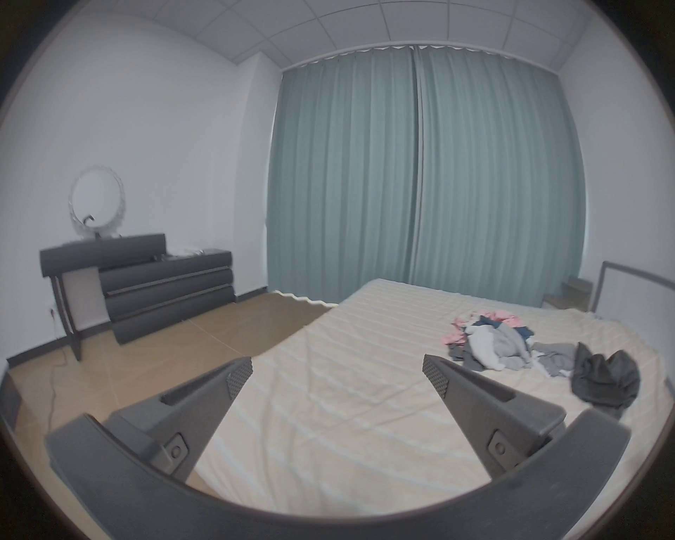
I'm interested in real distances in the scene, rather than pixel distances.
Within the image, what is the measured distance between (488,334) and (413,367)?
0.957ft

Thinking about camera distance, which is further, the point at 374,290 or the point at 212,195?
the point at 212,195

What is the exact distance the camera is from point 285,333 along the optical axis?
138.8 cm

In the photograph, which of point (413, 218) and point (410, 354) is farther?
point (413, 218)

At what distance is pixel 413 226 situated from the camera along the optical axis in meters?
1.456

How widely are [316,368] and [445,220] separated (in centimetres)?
145.7

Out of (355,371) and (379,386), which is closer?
(379,386)

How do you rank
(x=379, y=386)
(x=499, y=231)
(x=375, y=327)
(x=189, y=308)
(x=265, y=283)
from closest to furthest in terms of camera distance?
(x=379, y=386)
(x=375, y=327)
(x=499, y=231)
(x=189, y=308)
(x=265, y=283)

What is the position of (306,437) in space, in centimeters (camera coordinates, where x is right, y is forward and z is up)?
(-5.6, 25.5, -30.3)

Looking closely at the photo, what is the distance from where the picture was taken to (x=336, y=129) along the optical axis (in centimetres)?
153.5

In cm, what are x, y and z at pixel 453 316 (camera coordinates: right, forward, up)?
(59.9, 82.9, -23.9)

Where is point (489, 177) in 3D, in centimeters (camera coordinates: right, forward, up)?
(124.7, 111.8, 76.0)

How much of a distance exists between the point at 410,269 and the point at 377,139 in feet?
4.013

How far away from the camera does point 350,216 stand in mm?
1680

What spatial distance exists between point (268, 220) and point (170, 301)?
1.312 metres

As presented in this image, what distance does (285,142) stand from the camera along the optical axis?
1746 millimetres

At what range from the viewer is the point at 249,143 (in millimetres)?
1561

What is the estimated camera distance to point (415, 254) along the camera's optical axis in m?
1.477

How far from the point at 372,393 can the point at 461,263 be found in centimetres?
140.3

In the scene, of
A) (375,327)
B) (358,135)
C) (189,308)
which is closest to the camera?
(375,327)

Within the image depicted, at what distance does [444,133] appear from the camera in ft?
3.886

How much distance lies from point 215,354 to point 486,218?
2254 millimetres

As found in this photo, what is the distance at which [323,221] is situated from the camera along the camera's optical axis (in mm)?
1788
